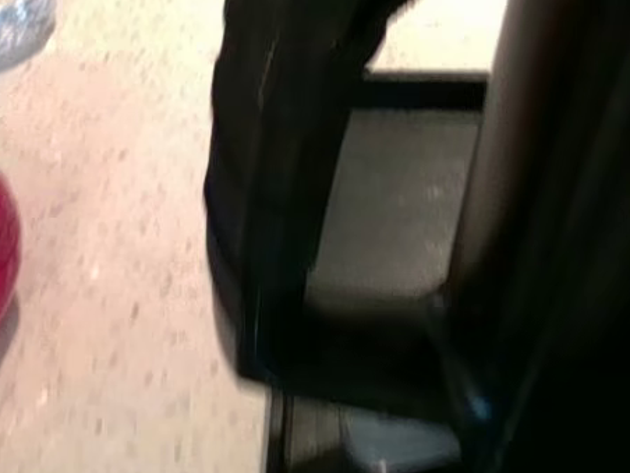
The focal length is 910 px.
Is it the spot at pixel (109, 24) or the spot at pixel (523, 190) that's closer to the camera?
The spot at pixel (523, 190)
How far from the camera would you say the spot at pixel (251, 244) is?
15.8 centimeters
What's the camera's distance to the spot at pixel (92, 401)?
27.1 centimeters
